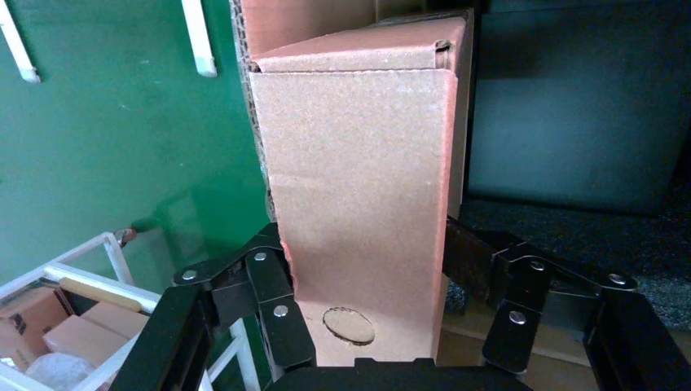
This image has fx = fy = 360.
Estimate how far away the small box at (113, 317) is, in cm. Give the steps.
Real size ≈ 7.9 cm
Edge pixels: (108, 330), (119, 306)
Apparent size = √((119 - 108)² + (330 - 306)²) = 26 px
Depth = focal length × real size / apparent size = 360 × 7.9 / 26 = 109.4 cm
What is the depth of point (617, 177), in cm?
32.6
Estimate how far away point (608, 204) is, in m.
0.34
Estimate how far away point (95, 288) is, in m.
1.19
